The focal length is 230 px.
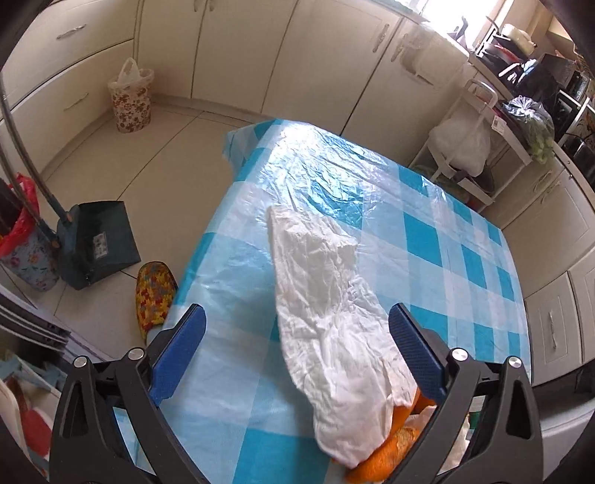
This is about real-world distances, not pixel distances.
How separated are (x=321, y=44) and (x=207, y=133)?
601 mm

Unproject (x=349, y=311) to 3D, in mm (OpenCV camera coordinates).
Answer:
(37, 48, 149)

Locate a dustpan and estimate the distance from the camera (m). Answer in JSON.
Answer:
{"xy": [99, 242], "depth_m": 0.481}

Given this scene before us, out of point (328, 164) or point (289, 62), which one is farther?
point (289, 62)

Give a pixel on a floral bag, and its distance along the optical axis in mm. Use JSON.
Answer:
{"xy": [130, 101], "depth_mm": 622}

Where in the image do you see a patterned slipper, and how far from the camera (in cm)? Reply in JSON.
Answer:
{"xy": [154, 298], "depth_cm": 40.0}

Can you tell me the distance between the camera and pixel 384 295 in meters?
0.170

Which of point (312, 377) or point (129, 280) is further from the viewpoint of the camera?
point (129, 280)

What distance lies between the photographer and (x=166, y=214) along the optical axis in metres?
0.625

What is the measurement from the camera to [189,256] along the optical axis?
588 millimetres

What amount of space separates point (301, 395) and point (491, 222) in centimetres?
111.1

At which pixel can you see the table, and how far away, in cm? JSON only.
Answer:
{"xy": [231, 391], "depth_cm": 10.2}

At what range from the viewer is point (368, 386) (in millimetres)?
110

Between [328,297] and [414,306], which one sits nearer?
[328,297]

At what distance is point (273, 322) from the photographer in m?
0.132

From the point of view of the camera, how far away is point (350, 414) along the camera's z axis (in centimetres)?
9.8

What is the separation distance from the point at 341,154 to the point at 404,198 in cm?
9.3

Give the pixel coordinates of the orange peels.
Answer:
(387, 454)

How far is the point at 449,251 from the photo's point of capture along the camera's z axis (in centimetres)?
23.4

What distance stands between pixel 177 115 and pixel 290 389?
1189 mm

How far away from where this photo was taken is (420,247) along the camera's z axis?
0.712ft

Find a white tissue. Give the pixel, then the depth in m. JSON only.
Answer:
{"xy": [327, 309], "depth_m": 0.133}

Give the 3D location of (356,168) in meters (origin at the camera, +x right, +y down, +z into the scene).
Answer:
(0.071, -0.085, 0.251)
